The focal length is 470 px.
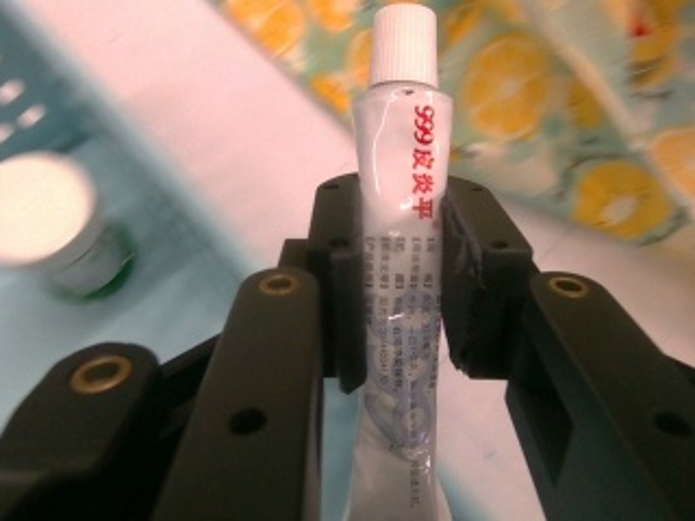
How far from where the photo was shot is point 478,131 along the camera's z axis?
219 mm

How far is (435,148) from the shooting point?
89 millimetres

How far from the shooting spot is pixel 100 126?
18.9 centimetres

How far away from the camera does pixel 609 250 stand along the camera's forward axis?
0.788ft

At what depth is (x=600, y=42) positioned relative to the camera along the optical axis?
185mm

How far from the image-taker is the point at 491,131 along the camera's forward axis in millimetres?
218

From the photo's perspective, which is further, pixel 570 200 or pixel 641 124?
pixel 641 124

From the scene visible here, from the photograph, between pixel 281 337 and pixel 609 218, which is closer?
pixel 281 337

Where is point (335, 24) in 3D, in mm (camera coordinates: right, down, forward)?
(-7, -132, 264)

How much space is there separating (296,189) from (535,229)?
12.4 centimetres

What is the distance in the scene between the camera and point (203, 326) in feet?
0.684

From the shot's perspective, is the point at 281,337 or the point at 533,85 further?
the point at 533,85

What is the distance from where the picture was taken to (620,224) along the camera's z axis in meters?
0.213

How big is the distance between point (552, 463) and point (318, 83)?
0.737 feet

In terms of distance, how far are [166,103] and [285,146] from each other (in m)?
0.065

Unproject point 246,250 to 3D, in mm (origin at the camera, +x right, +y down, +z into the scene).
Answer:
(-47, -5, 224)

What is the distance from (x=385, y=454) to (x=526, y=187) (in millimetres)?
170

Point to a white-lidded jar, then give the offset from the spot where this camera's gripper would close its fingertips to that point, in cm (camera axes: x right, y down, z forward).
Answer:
(35,222), offset (-11.4, -0.8, 5.4)

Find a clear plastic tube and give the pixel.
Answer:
[405, 131]
